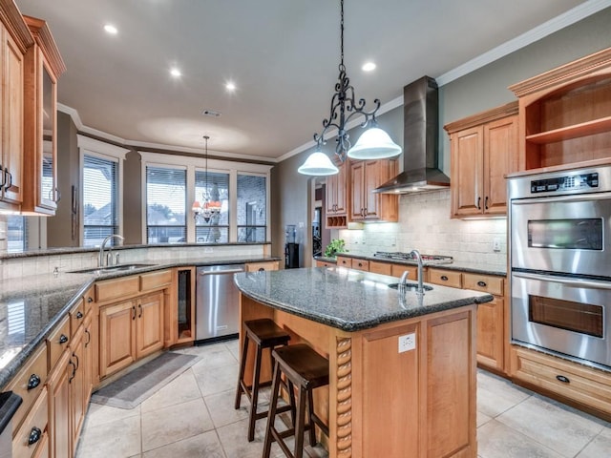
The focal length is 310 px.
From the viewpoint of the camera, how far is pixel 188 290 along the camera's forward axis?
356cm

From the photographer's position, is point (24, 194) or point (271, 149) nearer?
point (24, 194)

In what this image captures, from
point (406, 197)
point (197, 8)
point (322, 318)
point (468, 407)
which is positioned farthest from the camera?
point (406, 197)

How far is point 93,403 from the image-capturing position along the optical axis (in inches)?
94.6

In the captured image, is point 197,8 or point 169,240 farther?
point 169,240

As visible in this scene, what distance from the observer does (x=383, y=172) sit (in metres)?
4.32

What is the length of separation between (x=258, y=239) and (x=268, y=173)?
168 cm

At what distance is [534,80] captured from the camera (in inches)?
100

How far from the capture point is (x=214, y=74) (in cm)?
363

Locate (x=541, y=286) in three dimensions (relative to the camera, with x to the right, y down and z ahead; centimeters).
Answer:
(182, 45, 241)

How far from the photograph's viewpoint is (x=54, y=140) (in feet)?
7.48

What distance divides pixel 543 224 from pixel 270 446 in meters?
2.49

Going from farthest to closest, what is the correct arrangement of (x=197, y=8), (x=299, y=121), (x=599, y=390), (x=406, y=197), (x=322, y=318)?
1. (x=299, y=121)
2. (x=406, y=197)
3. (x=197, y=8)
4. (x=599, y=390)
5. (x=322, y=318)

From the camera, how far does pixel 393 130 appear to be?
4367 millimetres

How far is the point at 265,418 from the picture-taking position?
2.22m

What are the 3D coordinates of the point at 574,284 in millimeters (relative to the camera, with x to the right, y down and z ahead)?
(1923, 400, 2238)

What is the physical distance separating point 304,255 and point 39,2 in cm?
525

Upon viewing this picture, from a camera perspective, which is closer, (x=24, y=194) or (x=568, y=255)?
(x=24, y=194)

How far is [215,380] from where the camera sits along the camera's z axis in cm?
280

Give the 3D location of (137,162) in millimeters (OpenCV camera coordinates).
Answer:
(-3481, -1379, 6500)

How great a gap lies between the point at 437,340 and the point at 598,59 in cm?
233

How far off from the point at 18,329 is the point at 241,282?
3.76 ft

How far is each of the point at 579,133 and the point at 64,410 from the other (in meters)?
3.91
